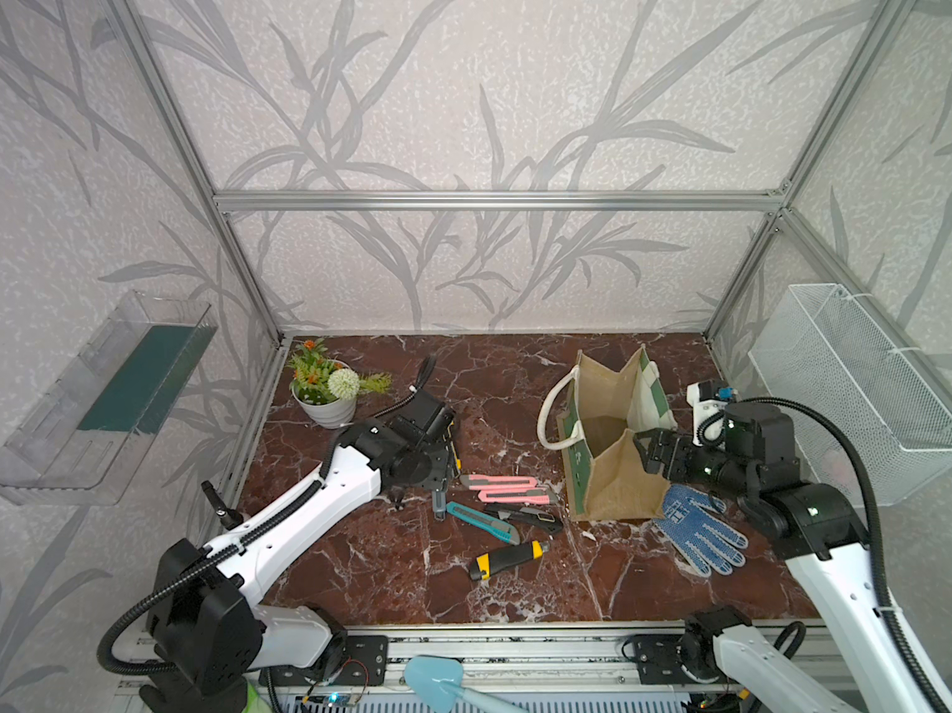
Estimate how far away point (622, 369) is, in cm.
85.9
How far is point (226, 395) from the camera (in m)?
1.059
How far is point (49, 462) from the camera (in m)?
0.618
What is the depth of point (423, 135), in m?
0.884
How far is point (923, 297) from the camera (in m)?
0.695
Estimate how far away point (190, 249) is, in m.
0.919
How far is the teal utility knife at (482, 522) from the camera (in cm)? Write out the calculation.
Edge pixels: (445, 506), (520, 538)
True size ≈ 16.0 cm
Size in the image = √((520 - 445)² + (538 - 506)²) = 82 px
Focal length ≈ 460 px
Depth = focal length · true size / size in the image = 460 · 16.0 / 82 = 89.8 cm
